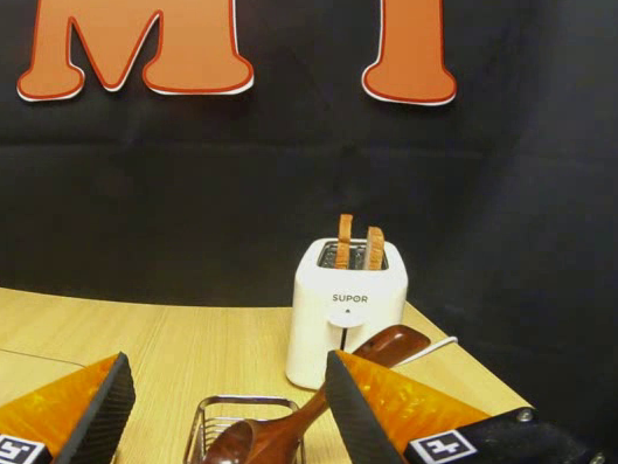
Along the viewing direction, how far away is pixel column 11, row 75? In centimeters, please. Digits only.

35.7

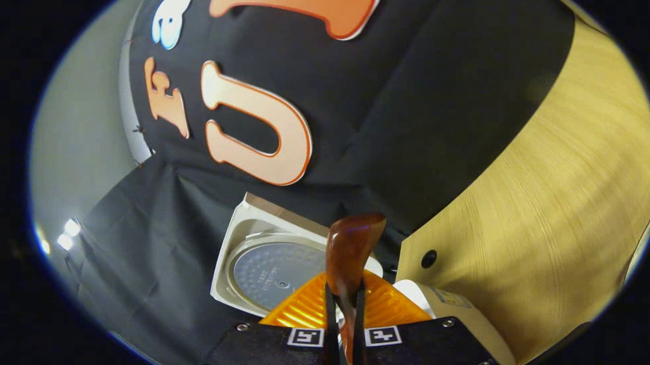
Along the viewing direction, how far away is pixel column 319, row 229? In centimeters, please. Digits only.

23.5

